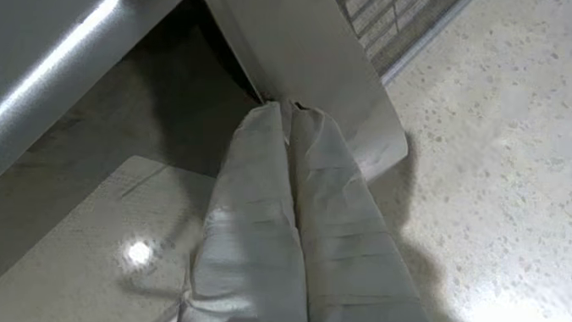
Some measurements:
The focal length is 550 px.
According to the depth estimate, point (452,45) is 14.0 inches from the camera.
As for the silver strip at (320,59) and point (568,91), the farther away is point (568,91).
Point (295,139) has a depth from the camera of 4.4 inches.
